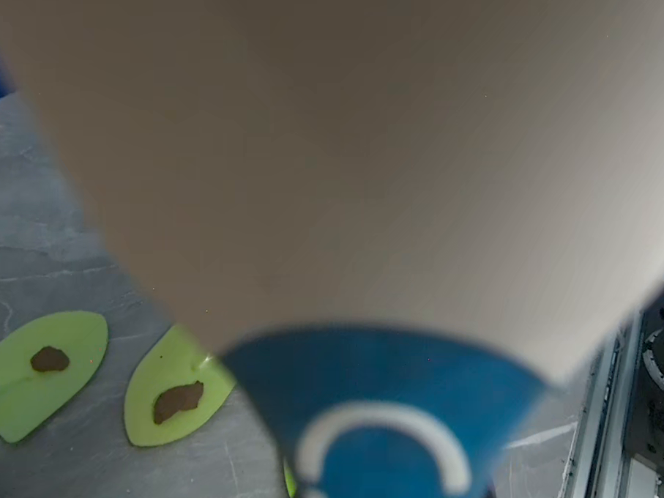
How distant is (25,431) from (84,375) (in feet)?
0.154

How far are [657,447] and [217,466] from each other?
1.178ft

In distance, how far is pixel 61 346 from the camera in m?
0.433

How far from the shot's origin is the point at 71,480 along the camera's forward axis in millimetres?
381

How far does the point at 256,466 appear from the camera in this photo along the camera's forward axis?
1.284 feet

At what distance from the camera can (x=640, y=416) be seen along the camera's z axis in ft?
1.383

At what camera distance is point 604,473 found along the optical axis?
40.1 centimetres

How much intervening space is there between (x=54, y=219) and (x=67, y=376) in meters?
0.164

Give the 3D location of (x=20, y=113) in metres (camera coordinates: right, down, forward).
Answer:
(-0.351, -0.149, 0.602)

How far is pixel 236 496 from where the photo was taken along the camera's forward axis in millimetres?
380

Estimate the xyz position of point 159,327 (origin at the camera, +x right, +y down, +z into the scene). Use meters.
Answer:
(-0.142, 0.060, 0.453)

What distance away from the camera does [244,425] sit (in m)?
0.409

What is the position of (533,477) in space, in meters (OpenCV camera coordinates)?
(0.162, 0.169, 0.395)

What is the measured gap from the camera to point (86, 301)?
464 mm

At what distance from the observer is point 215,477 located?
0.386 m

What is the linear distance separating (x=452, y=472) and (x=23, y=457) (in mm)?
414
